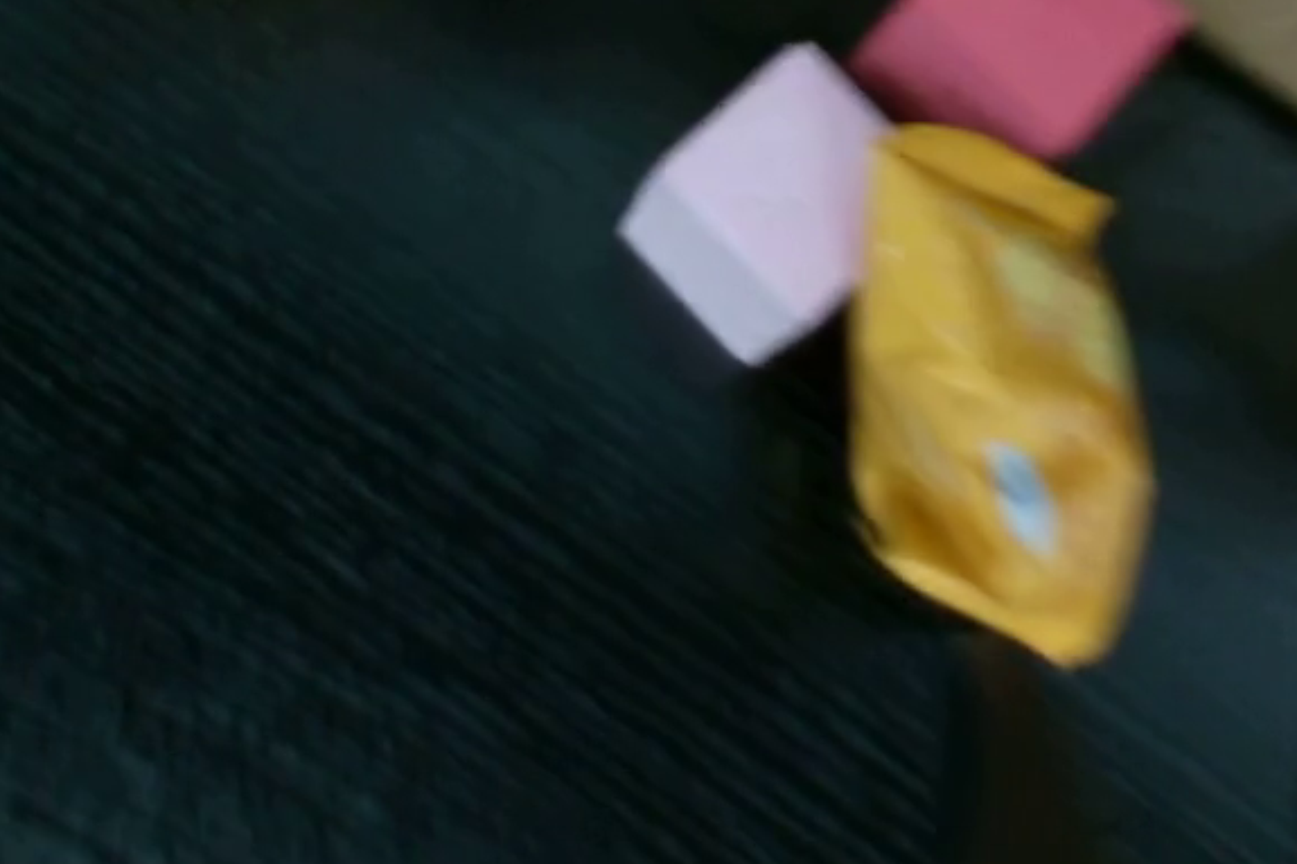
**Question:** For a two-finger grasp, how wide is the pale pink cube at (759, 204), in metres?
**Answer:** 0.05 metres

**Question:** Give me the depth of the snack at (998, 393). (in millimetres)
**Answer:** 219 millimetres

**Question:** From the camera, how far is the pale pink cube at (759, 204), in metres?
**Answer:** 0.23 metres

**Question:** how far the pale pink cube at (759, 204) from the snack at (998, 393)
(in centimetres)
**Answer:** 5 centimetres

